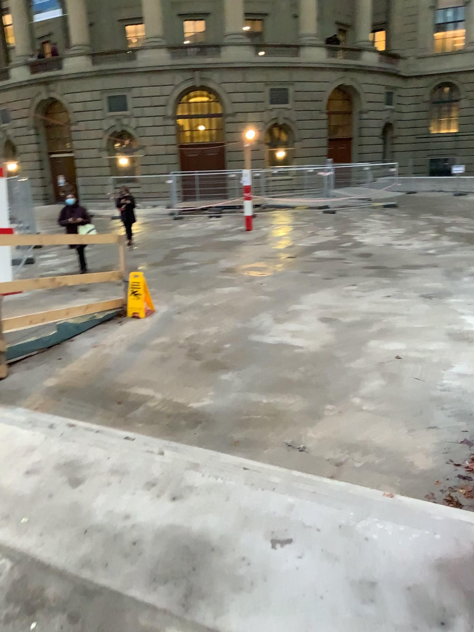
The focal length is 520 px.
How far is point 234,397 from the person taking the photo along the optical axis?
16.0 ft

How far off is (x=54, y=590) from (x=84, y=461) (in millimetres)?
786

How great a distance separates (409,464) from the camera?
3.73 metres

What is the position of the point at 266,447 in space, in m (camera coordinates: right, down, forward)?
(0.24, 1.07, 4.06)

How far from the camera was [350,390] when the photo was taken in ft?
16.1

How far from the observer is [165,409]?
472 centimetres

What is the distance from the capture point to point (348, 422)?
435 cm

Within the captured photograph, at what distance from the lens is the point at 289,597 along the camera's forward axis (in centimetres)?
164

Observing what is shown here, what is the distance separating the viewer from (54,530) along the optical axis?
200 centimetres

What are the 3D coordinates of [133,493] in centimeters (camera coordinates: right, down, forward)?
(-43, 78, 222)

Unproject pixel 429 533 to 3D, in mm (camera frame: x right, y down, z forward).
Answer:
(701, 811, 1895)

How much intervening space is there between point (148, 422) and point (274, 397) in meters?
1.17

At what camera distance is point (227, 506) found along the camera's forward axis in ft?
6.82

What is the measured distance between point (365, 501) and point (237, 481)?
1.84 feet

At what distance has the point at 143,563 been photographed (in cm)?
181

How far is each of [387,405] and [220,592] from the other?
10.6ft

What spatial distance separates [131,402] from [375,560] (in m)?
3.42
